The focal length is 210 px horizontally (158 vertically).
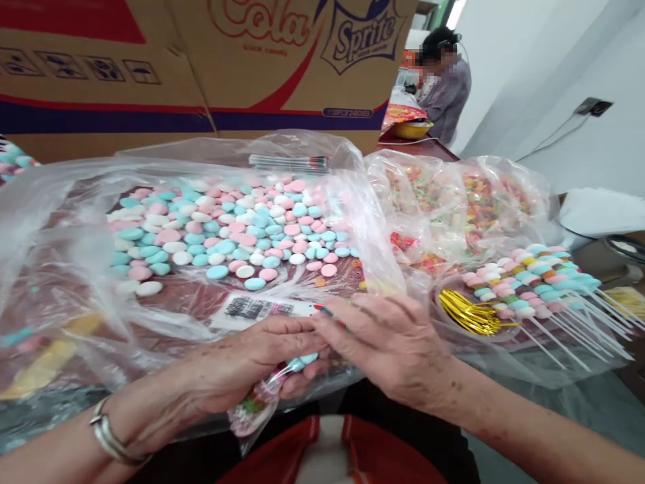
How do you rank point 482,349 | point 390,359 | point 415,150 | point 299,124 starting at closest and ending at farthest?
1. point 390,359
2. point 482,349
3. point 299,124
4. point 415,150

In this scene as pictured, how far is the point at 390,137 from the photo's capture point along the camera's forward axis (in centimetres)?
89.4

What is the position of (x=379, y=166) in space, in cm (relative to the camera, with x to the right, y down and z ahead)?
(11.7, -20.6, 42.1)

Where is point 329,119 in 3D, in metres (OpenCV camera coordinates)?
(0.018, -0.389, 0.507)

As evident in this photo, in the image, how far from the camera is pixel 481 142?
1496 mm

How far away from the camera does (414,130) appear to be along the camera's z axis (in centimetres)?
86.6

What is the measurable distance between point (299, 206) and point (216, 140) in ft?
0.772

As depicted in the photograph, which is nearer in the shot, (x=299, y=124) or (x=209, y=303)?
(x=209, y=303)

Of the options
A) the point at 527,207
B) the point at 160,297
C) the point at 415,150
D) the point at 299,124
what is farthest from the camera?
the point at 415,150

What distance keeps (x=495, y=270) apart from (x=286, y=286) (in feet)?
1.126

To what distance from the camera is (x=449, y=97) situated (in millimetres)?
1205

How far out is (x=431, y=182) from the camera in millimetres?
478

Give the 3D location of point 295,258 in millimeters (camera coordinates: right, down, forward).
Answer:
(-43, 36, 367)

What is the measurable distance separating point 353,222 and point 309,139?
258 millimetres

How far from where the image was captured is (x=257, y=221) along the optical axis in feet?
1.168

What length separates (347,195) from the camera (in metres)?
0.358

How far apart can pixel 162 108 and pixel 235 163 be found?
13.7 centimetres

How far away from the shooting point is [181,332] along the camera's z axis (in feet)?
0.890

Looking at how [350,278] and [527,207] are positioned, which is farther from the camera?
[527,207]

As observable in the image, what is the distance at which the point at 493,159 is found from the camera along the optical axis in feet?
1.601

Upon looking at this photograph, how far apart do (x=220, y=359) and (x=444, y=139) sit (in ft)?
7.028

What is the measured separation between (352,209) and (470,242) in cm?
25.7
